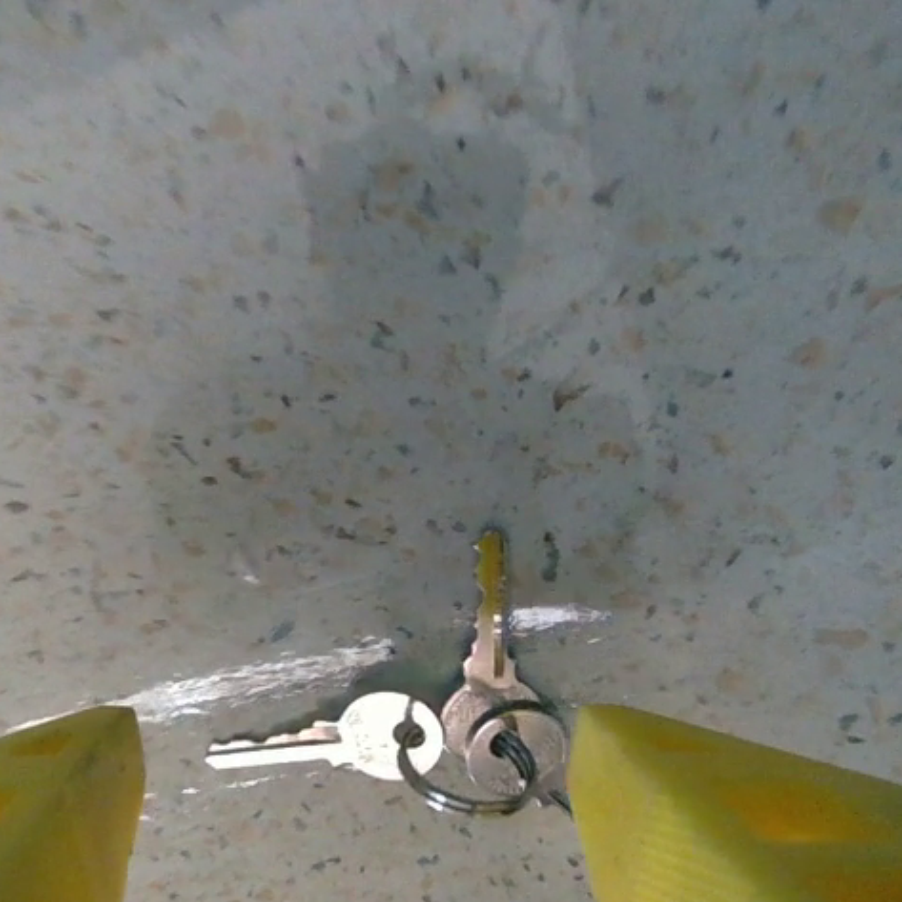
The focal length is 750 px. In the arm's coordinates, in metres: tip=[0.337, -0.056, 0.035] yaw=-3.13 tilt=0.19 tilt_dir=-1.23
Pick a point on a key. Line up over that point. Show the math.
Key: pixel (361, 742)
Spot straight below the gripper: (363, 645)
Gap right in the image ≈ 0.000 m
Gap up in the image ≈ -0.018 m
Image right, in the arm's axes = (cos(yaw), sin(yaw)) = (cos(-3.13), sin(-3.13)) = (-1.000, -0.012)
Image up, in the arm's axes = (-sin(yaw), cos(yaw)) = (0.012, -1.000)
Move = gap right × image right + gap up × image up = 0.000 × (-1.000, -0.012) + (-0.018) × (0.012, -1.000) = (0.000, 0.018) m
Target = tip + move = (0.337, -0.056) + (0.000, 0.018) = (0.337, -0.038) m
Distance to move = √(0.000² + 0.018²) = 0.018 m
Lined up before the move (within 0.02 m)? 0.018 < 0.02, so yes
